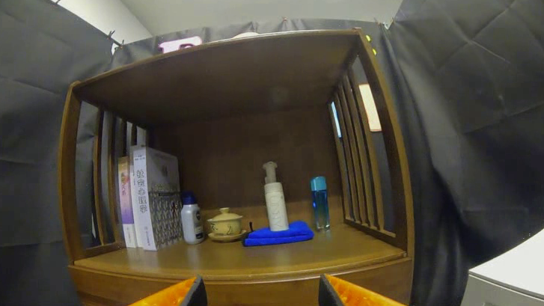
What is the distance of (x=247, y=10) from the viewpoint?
2034 mm

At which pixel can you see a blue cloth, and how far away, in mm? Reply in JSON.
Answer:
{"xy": [278, 234], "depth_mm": 468}

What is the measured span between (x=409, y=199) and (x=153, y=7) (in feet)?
9.157

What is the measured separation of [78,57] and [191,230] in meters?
1.346

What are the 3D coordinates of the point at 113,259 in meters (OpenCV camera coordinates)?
(-0.293, 0.218, 0.341)

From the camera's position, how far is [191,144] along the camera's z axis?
0.690 m

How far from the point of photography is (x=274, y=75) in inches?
18.95

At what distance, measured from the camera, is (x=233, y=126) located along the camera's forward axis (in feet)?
2.289

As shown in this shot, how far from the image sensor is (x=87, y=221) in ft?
2.562

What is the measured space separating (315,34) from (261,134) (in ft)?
1.277

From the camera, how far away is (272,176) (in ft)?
1.977

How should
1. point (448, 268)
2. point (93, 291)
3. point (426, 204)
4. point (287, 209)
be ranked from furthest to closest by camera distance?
point (426, 204) → point (448, 268) → point (287, 209) → point (93, 291)

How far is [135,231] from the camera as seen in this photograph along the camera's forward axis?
0.454m

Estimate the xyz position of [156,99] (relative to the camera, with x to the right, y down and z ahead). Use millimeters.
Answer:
(-259, -145, 500)

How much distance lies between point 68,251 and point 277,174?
0.545m

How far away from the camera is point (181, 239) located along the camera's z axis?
0.554 meters

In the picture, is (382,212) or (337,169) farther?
(337,169)

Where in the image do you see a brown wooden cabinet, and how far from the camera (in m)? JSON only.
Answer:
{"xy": [239, 120], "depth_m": 0.700}

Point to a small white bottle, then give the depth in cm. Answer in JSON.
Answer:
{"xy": [191, 219], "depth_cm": 51.0}

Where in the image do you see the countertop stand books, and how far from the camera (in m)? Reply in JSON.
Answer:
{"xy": [149, 197], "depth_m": 0.455}

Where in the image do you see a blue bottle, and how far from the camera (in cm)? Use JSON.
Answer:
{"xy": [319, 203], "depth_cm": 55.3}

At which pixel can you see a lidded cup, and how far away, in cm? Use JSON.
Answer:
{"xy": [226, 224], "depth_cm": 51.3}

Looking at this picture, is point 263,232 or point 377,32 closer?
point 263,232
